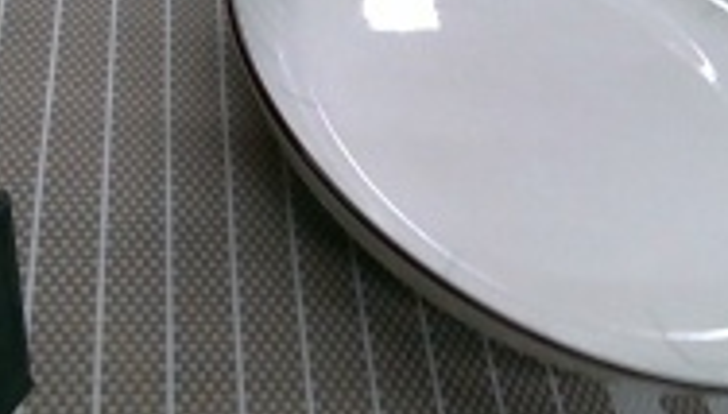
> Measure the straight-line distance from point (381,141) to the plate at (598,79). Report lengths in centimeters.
Around 7.5 centimeters
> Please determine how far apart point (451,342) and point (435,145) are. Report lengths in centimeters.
Around 4.9 centimeters
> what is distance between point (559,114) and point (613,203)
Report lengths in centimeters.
Around 2.8 centimeters
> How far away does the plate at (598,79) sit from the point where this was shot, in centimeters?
Around 23.2 centimeters
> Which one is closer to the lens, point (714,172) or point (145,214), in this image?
Point (145,214)
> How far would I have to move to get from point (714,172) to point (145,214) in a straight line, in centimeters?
Around 14.8 centimeters
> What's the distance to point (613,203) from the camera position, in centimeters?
Around 20.7 centimeters
